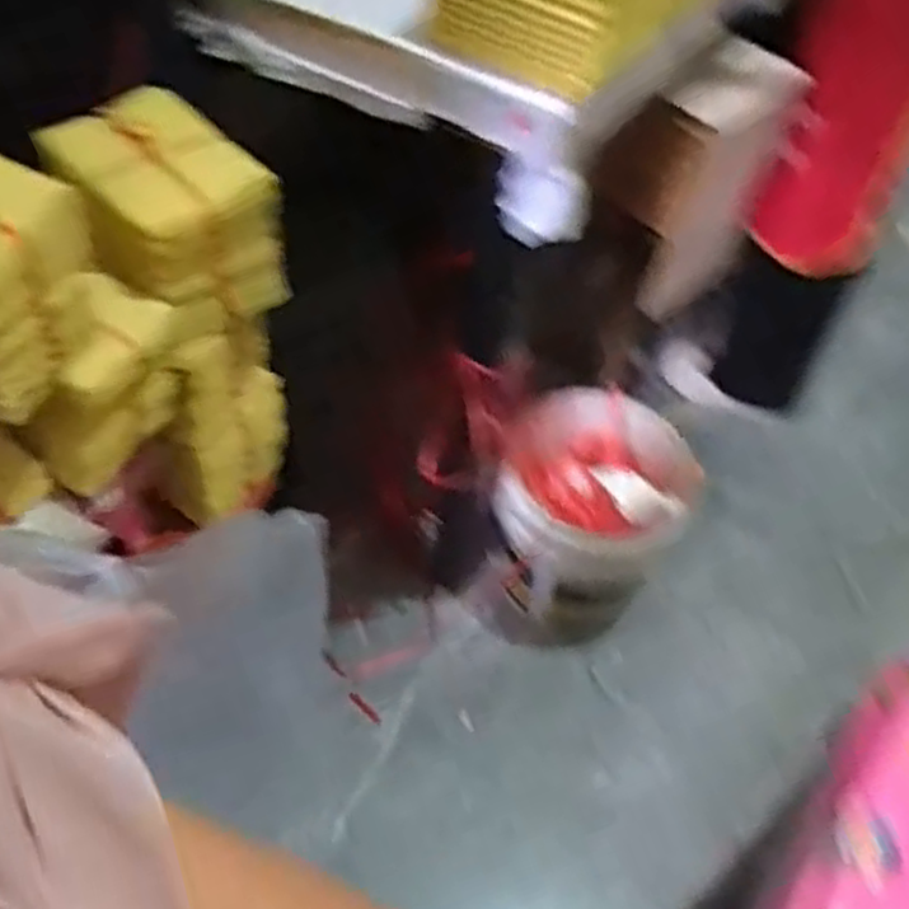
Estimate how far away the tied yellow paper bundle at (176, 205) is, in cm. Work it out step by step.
Edges: (113, 101), (255, 322)
True size ≈ 22.8 cm
Size in the image = √((255 - 113)² + (322 - 101)²) = 263 px
Focal length ≈ 960 px
Distance = focal length × true size / size in the image = 960 × 22.8 / 263 = 83.2 cm
